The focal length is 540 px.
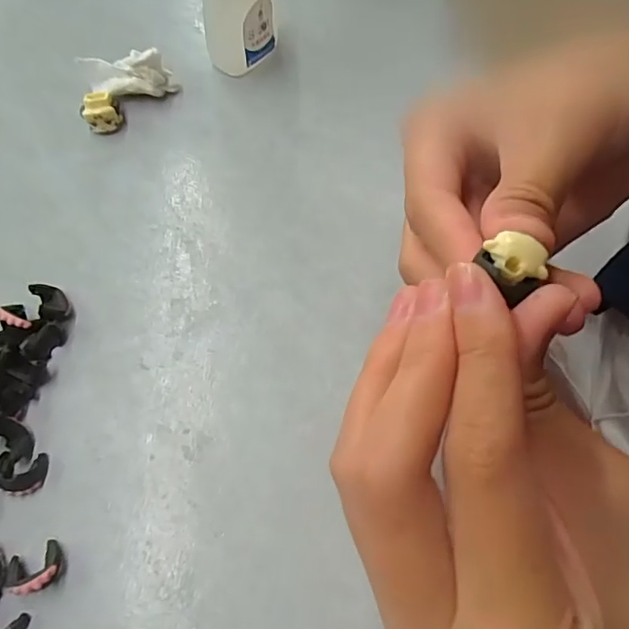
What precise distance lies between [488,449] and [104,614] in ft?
0.443

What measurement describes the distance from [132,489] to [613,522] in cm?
14.1

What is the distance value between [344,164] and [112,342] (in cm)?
12.0

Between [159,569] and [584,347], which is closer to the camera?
[159,569]

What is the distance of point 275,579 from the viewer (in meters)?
0.176

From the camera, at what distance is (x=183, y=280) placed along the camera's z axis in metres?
0.211

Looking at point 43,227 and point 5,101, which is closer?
point 43,227

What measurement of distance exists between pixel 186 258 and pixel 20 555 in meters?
0.116

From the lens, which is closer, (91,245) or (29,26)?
(91,245)

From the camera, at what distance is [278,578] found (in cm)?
17.6

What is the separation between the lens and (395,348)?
13.5 centimetres

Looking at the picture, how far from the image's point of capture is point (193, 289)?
210mm

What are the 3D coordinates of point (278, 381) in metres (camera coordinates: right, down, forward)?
(-0.013, 0.024, 0.199)

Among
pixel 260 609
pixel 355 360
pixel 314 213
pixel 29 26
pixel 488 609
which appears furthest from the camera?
pixel 29 26

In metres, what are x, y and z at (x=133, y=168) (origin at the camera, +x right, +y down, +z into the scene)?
(-0.079, -0.064, 0.230)

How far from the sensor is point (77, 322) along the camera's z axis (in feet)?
0.667

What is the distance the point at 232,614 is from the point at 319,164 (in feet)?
0.560

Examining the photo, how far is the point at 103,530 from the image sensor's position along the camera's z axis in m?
0.179

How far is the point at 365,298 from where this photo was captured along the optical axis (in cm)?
21.1

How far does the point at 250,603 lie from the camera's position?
0.568 ft

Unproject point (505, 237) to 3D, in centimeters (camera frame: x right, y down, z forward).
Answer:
(4.4, -1.8, 12.6)

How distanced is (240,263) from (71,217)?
0.074m

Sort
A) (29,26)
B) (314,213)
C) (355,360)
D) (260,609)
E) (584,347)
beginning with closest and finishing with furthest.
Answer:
(260,609) → (355,360) → (314,213) → (29,26) → (584,347)
